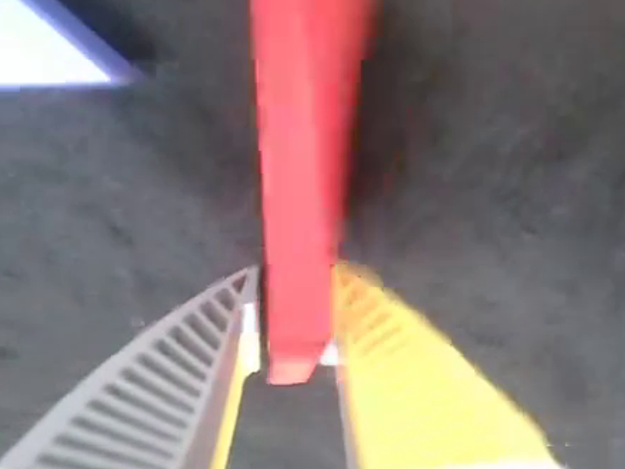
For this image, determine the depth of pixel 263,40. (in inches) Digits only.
4.3
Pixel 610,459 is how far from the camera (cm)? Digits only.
16.2
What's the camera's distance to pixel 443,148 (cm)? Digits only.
13.0
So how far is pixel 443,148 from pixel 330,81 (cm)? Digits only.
3.1
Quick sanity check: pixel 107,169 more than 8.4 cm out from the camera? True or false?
true
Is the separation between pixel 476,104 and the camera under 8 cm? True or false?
false
